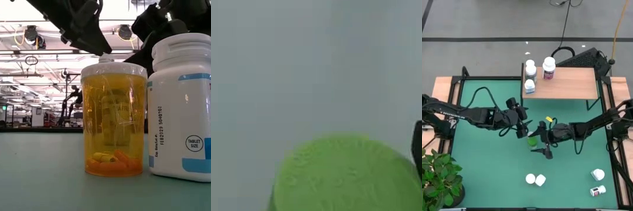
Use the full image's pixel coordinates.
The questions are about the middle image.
### How far into the scene is the green-capped bottle at [353, 209], counting from the camera in cm? Just the number.
9.9

### The spot at [234, 179] — depth in cm? Just the number.
21.2

### Seen from the camera, which is farther off, the spot at [271, 83] or the spot at [419, 8]?
spot at [419, 8]

### Estimate the distance between the camera and the spot at [322, 47]. Report lengths in cm. Just the number.
29.4

### How far away does the spot at [222, 50] sit from the point where this was shot in cm? Just the number.
28.2

### how far is the green-capped bottle at [353, 209] from the spot at [234, 179] in real life
Report lengths in cm. Just the number.
12.6

